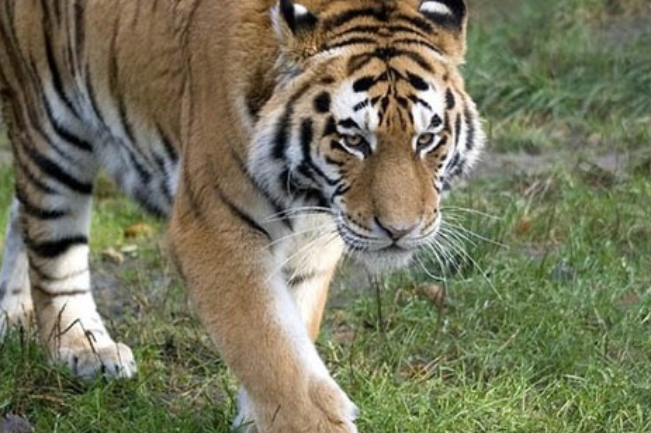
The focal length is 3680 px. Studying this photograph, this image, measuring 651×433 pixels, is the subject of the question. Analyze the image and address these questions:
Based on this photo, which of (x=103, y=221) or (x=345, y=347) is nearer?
(x=345, y=347)

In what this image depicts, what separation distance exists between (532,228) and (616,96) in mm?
3197

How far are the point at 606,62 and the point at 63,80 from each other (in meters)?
5.86

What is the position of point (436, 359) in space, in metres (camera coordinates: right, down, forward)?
(0.30, 0.39, 9.99)

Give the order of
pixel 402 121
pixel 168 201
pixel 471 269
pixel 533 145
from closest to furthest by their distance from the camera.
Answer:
pixel 402 121
pixel 168 201
pixel 471 269
pixel 533 145

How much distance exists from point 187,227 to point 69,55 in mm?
1485

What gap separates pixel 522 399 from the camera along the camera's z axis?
30.6 ft

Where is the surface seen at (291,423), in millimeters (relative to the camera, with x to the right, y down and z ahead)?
(-74, 457, 8109)

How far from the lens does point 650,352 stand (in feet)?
32.6

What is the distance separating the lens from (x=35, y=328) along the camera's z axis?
10.4 meters

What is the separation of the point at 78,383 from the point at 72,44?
94 centimetres

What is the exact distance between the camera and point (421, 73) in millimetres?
8293

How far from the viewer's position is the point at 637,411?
9.09 metres

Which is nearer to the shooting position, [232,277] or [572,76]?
[232,277]

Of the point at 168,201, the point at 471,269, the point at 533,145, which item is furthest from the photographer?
the point at 533,145

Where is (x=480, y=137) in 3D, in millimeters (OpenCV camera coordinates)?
(363, -186, 8631)

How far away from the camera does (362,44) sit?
27.3 feet

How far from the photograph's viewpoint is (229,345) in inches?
329

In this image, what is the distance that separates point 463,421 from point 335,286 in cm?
243

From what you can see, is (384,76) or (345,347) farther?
(345,347)

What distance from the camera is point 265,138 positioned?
8256 millimetres

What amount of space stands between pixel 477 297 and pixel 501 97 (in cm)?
476

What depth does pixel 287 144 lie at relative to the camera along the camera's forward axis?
820cm
